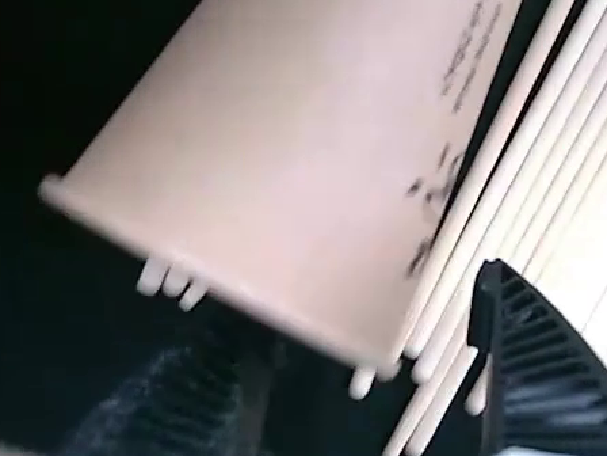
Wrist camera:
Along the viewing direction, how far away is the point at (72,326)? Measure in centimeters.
16.3 centimeters.
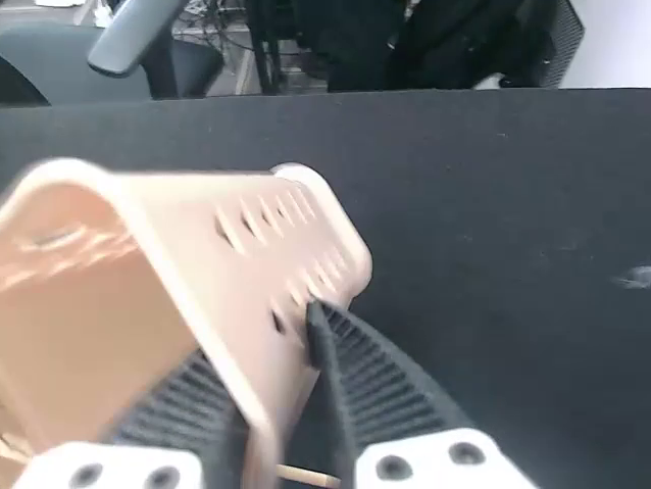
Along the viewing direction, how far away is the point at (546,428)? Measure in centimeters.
24.8 centimeters.
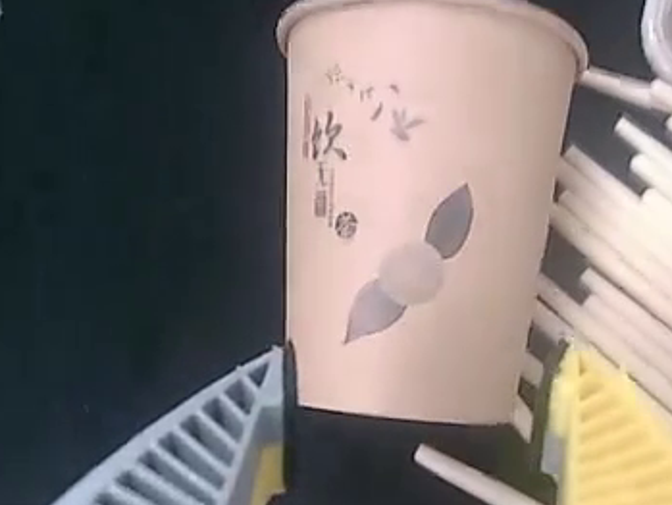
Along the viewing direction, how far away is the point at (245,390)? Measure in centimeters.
12.3 centimeters.
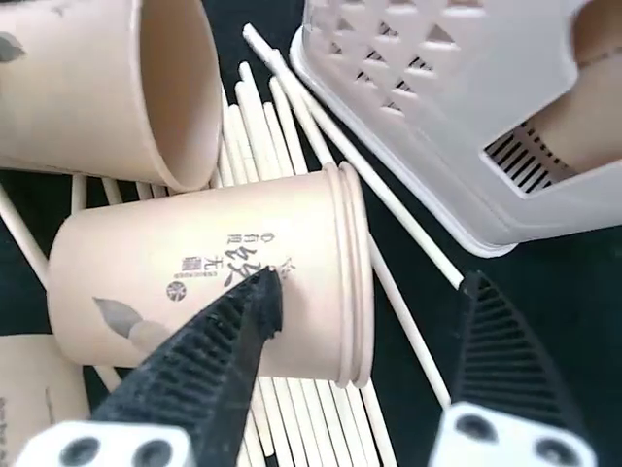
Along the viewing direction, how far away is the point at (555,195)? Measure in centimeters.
14.5 centimeters.
